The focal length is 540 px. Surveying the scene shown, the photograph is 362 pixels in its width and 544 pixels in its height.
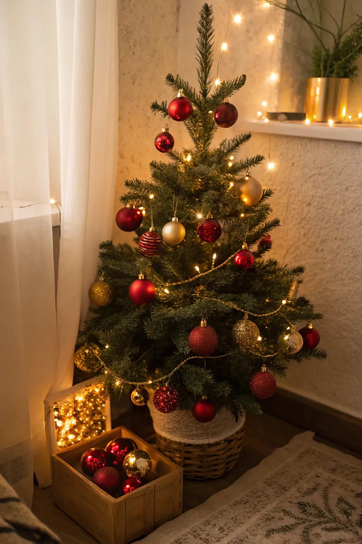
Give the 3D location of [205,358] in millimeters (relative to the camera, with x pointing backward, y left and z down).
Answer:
(-1399, -63, 224)

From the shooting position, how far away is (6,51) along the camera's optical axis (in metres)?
1.26

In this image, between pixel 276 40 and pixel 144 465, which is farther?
pixel 276 40

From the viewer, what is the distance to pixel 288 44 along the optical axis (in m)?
1.73

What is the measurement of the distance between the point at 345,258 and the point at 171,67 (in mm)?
908

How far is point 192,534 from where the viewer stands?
138 centimetres

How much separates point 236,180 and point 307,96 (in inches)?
23.4

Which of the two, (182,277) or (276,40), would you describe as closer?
(182,277)

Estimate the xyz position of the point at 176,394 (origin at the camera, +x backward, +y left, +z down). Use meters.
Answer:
(-1.36, 0.01, 0.31)

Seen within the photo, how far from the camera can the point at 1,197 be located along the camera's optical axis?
1281 millimetres

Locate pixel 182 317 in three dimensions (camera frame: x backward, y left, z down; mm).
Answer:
(-1342, -4, 113)

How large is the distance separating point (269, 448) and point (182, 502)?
386 millimetres

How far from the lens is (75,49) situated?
1369mm

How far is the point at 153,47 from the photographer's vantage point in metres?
1.83

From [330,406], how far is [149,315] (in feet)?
2.57

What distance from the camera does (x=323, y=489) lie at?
61.6 inches

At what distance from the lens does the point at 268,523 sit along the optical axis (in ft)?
4.69

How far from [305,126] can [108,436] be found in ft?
3.63

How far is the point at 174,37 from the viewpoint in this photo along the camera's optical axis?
1.90m

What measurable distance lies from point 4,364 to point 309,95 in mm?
1256
